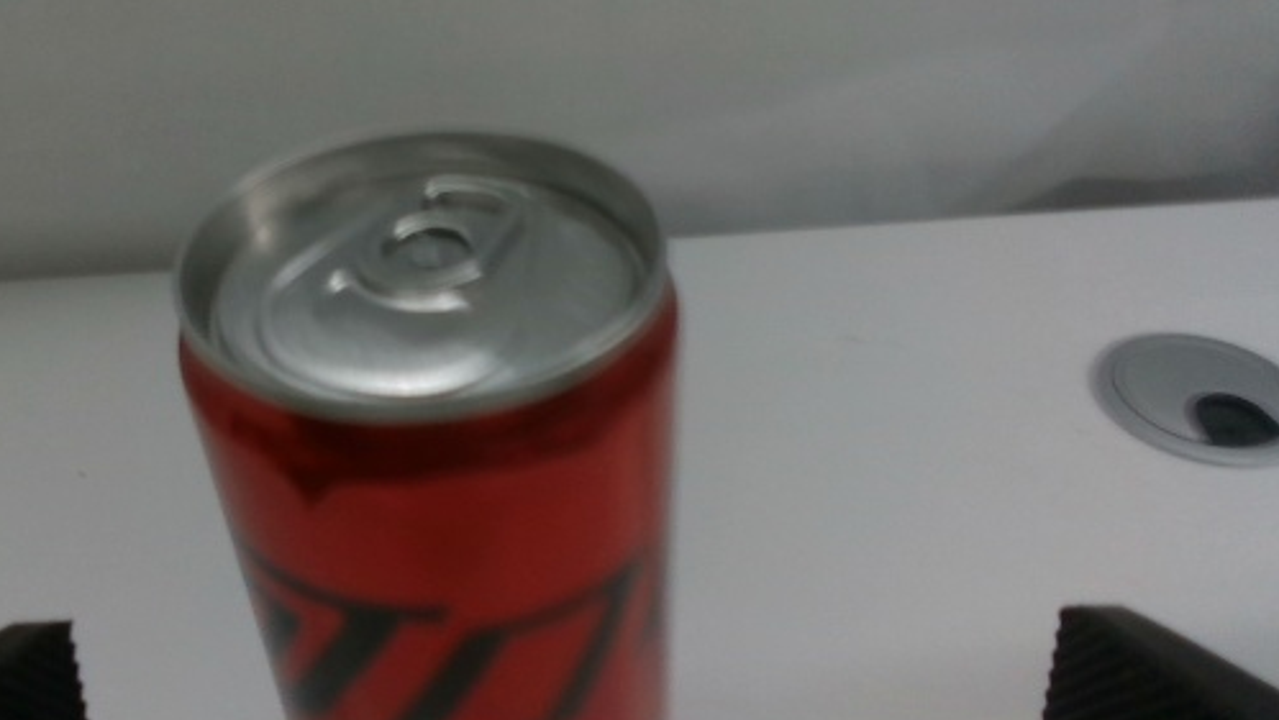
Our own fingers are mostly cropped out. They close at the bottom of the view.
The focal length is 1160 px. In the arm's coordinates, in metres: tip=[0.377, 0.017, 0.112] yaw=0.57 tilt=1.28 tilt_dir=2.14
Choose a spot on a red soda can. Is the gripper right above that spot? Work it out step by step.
Red soda can: pixel (431, 311)
Spot straight below the gripper: below the image
Gap right in the image ~ -0.018 m
Gap up in the image ~ 0.054 m
Image right, in the arm's axes = (cos(yaw), sin(yaw)) = (cos(0.57), sin(0.57)) = (0.842, 0.540)
Image up, in the arm's axes = (-sin(yaw), cos(yaw)) = (-0.540, 0.842)
Move = gap right * image right + gap up * image up = -0.018 * (0.842, 0.540) + 0.054 * (-0.540, 0.842) = (-0.044, 0.036) m
Goal = tip + move = (0.377, 0.017) + (-0.044, 0.036) = (0.333, 0.053) m
Length of the move = sqrt((-0.044)**2 + 0.036**2) = 0.057 m
Lined up (within 0.02 m)? 0.057 >= 0.02, so no
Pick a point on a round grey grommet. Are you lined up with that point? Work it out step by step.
Round grey grommet: pixel (1195, 393)
Spot straight below the gripper: below the image
Gap right in the image ~ 0.169 m
Gap up in the image ~ 0.171 m
Image right, in the arm's axes = (cos(yaw), sin(yaw)) = (cos(0.57), sin(0.57)) = (0.842, 0.540)
Image up, in the arm's axes = (-sin(yaw), cos(yaw)) = (-0.540, 0.842)
Move = gap right * image right + gap up * image up = 0.169 * (0.842, 0.540) + 0.171 * (-0.540, 0.842) = (0.050, 0.235) m
Goal = tip + move = (0.377, 0.017) + (0.050, 0.235) = (0.427, 0.252) m
Length of the move = sqrt(0.050**2 + 0.235**2) = 0.240 m
Lined up (within 0.02 m)? 0.240 >= 0.02, so no
